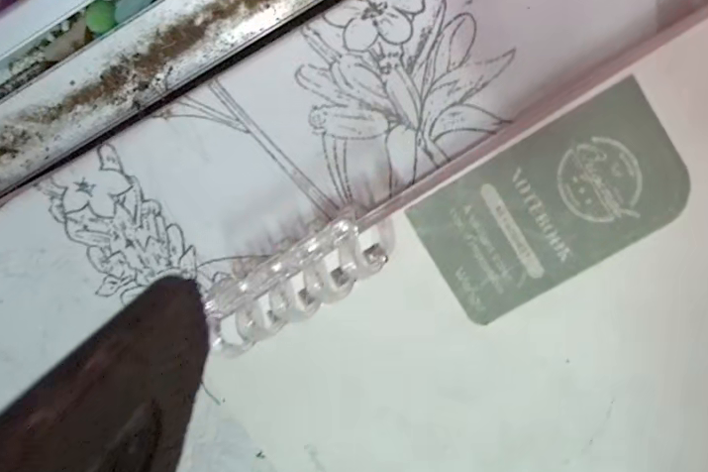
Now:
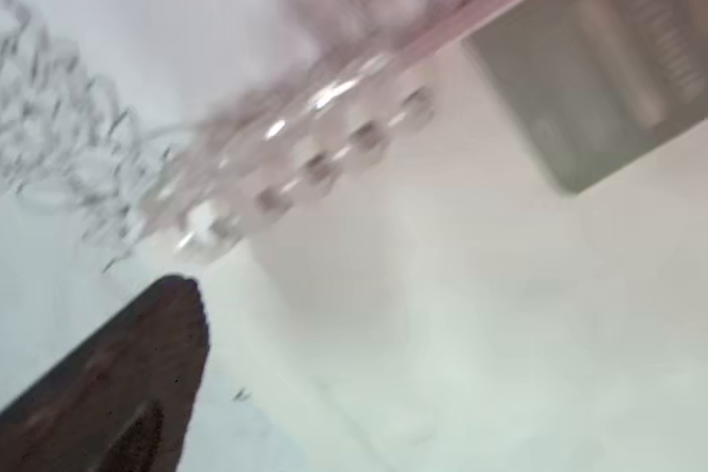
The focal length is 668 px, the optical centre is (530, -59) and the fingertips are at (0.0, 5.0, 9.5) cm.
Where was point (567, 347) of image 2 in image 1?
[483, 439]
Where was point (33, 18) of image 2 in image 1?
[135, 182]
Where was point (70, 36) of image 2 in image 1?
[157, 195]
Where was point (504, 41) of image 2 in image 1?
[431, 213]
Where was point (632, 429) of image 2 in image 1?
out of view
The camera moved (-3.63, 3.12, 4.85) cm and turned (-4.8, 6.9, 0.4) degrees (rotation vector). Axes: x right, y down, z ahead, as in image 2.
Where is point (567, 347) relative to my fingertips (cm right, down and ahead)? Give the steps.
In image 1: (483, 439)
Lens distortion: small
With the camera's turn undone = (483, 439) rotated by (4.8, -6.9, -0.4) degrees = (409, 364)
Disparity in x = 409 - 567 = -158 px
Pixels from centre = 409 - 530 = -121 px
Depth = (focal length × move right - pixels from centre × move ahead) / disparity = (668 × (-3.63) - (-121) × 4.85) / (-158) = (-2424.84 - (-586.85)) / (-158) = -1837.99 / (-158) = 11.6 cm
Right of the camera ≈ 0.7 cm
Down from the camera ≈ 6.6 cm
From the fingertips = (right, down, depth) - fingertips = (0.7, 6.6, 11.6) - (0.0, 5.0, 9.5) = (0.7, 1.6, 2.1) cm
If I closed now, would that point be between the fingertips? no
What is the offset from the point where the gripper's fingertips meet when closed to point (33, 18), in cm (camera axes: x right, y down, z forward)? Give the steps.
In image 1: (135, 182)
Lens distortion: small, but non-square pixels can throw off triangulation
Depth by eye ≈ 10.6 cm
Right of the camera = (x - centre x) × depth / focal length = (33 - 530) × 10.6 / 668 = -7.9 cm
Down from the camera = (y - centre y) × depth / focal length = (18 - (-59)) × 10.6 / 668 = 1.2 cm
From the fingertips = (right, down, depth) - fingertips = (-7.9, 1.2, 10.6) - (0.0, 5.0, 9.5) = (-7.9, -3.8, 1.1) cm
If I closed now, would that point be between the fingertips? no
